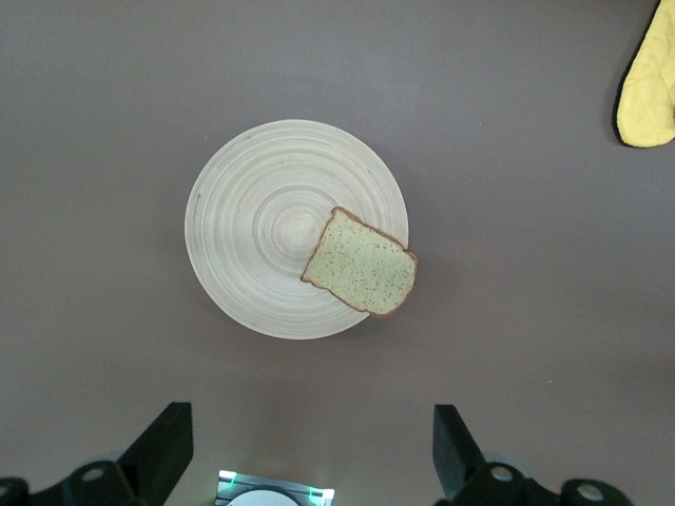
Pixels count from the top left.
Query: Point to a plate.
Result: (264,237)
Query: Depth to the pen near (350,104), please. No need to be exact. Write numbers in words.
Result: no pen in this image
